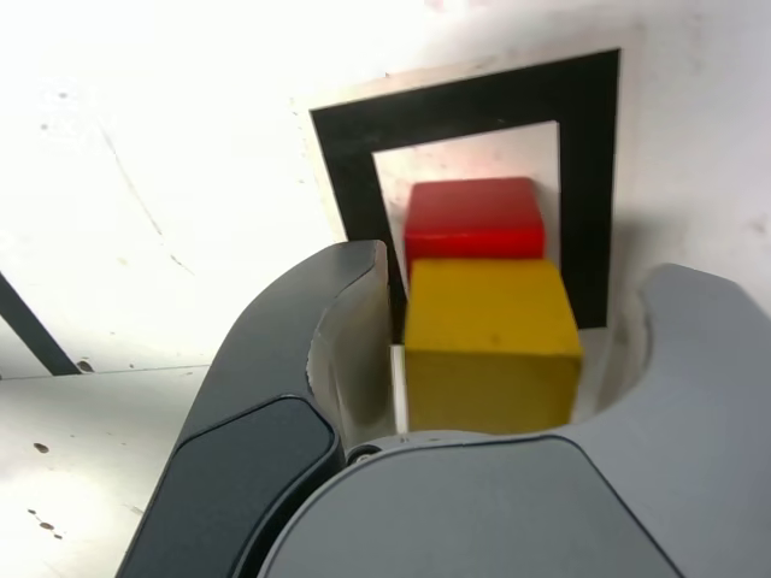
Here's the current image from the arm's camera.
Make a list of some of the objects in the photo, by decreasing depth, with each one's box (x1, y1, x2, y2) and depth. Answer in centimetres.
1. red cube: [405, 178, 546, 272], 13.8 cm
2. yellow cube: [405, 259, 583, 434], 10.9 cm

